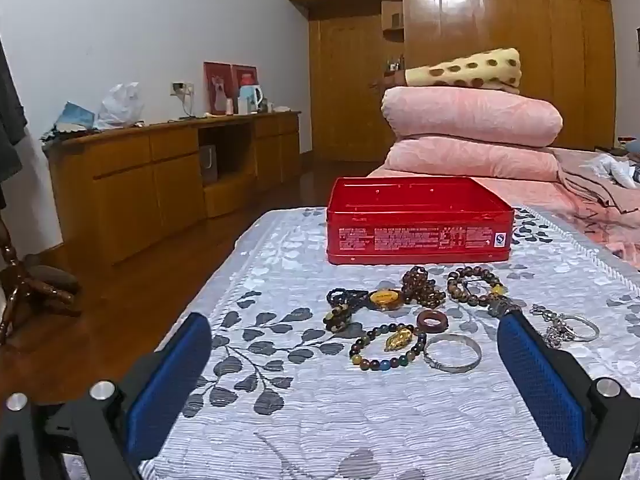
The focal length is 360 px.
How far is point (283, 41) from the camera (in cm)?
359.5
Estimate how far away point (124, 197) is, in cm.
143.0
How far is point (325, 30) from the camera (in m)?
4.03
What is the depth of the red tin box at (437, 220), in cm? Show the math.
Physical size ~ 24.1 cm
Edges: (327, 220), (513, 220)
Size in pixels = 513 - 327 = 186 px
Depth = focal length * physical size / size in pixels = 360 * 24.1 / 186 = 46.6 cm
